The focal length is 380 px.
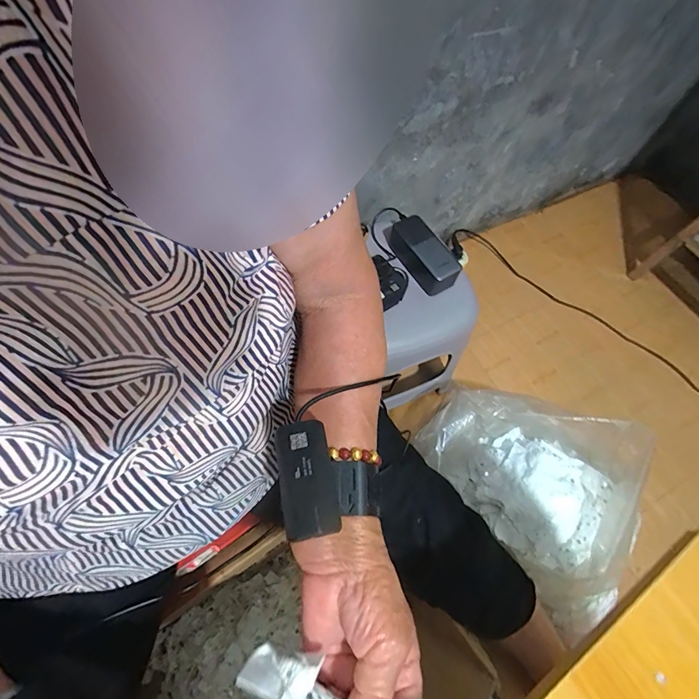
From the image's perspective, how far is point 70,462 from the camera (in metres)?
0.19

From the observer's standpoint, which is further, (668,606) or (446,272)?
(446,272)

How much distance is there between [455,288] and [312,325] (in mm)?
375

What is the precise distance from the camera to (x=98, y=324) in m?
0.18

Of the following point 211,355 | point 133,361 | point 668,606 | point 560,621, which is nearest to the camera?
point 133,361

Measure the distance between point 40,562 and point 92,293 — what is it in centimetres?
22.4

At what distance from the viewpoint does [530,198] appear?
101.8cm

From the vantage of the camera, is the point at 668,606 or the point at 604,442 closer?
the point at 668,606

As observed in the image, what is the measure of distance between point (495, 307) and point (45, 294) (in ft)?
3.10

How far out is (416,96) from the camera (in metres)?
0.61

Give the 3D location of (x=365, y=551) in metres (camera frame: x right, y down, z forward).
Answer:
(0.010, 0.133, 0.247)

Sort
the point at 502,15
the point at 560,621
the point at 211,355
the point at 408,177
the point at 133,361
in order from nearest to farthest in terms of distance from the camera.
the point at 133,361
the point at 211,355
the point at 502,15
the point at 560,621
the point at 408,177

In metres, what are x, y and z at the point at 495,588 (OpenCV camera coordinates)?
(0.187, 0.305, 0.481)

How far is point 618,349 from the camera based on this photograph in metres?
0.92

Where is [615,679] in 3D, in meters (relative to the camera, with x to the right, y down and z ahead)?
(0.177, 0.220, 0.251)

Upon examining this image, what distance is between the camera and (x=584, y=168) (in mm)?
979

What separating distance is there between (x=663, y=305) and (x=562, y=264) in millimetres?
263

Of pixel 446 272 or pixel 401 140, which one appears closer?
pixel 446 272

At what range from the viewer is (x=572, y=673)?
0.25 m

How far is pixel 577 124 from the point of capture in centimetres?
82.1

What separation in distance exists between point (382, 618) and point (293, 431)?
0.12m

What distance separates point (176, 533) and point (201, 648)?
1.431ft

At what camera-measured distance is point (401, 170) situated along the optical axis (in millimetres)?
721
